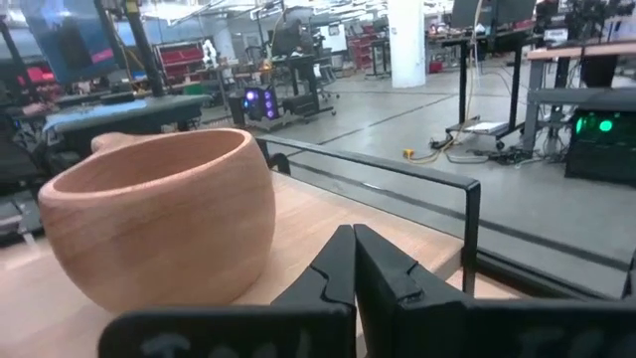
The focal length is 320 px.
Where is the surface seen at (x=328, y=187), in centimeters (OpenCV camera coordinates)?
(0.7, 0.5, 23.4)

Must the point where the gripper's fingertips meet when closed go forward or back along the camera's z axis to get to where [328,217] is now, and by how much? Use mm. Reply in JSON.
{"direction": "forward", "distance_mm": 88}

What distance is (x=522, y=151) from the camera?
8.262 feet

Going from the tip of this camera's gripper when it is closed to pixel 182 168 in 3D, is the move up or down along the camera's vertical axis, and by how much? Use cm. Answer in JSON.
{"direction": "up", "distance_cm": 2.5}

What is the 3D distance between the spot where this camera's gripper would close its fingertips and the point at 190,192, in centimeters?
5.7

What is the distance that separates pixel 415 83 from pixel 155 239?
557.1cm

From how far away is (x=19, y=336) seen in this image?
0.464 ft

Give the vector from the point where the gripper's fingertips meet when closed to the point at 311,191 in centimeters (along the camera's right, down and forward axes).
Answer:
(-1.6, -1.0, 12.5)

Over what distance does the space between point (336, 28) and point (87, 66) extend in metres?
4.872

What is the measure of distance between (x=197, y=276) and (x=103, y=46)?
3.101ft

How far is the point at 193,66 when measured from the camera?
5.060 metres

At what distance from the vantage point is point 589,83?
2.255 metres

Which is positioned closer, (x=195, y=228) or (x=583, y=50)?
(x=195, y=228)

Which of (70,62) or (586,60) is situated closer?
(70,62)

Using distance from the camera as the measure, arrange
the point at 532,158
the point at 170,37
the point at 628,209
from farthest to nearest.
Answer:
the point at 170,37 > the point at 532,158 > the point at 628,209

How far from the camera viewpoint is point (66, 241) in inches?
4.30

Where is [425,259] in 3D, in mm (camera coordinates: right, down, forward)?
(51, 37, 152)

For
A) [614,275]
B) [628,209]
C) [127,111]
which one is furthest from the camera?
[628,209]

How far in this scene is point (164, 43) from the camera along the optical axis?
4.923 meters

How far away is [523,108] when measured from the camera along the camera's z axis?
2978mm

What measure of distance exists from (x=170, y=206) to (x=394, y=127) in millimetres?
3714

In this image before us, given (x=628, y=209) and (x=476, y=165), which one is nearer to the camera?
(x=628, y=209)

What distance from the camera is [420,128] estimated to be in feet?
11.424

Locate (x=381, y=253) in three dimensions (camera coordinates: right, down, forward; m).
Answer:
(0.016, 0.018, 0.081)

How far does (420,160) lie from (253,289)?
9.067ft

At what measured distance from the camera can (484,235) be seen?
5.618ft

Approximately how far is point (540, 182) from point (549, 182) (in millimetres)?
52
